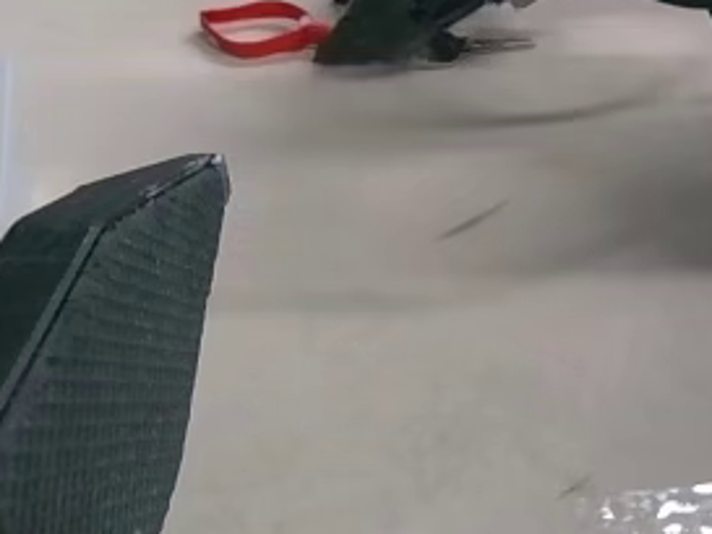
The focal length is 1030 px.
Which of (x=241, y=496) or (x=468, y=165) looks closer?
(x=241, y=496)

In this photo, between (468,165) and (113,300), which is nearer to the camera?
(113,300)

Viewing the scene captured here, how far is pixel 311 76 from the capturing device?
414 millimetres

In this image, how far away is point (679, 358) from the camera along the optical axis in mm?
293

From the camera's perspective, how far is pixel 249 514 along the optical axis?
27.6cm

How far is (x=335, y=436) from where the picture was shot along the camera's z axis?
0.289 metres

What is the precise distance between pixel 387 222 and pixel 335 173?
0.034 m

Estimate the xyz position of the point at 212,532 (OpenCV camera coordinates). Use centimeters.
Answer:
(-3.5, 6.6, 27.4)

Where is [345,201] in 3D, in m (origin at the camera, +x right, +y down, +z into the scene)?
(-0.003, -0.023, 0.358)

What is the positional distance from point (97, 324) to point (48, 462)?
1.1 cm

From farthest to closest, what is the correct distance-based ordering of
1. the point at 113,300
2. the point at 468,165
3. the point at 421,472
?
the point at 468,165 > the point at 421,472 > the point at 113,300

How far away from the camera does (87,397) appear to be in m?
0.074

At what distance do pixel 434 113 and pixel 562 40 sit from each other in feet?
0.230

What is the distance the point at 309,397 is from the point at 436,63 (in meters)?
0.169

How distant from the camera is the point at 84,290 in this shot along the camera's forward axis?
2.94 inches

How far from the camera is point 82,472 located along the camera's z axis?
73 millimetres

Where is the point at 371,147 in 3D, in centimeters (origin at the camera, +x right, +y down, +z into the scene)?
(0.6, -4.5, 37.7)

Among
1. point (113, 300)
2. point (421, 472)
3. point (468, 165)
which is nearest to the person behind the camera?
point (113, 300)

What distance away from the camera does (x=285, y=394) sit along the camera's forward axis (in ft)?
0.988

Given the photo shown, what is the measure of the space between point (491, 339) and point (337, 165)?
100 millimetres

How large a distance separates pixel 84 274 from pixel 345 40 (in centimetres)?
33.8

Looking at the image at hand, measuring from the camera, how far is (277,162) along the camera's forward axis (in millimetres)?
377

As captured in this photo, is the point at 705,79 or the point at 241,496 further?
the point at 705,79
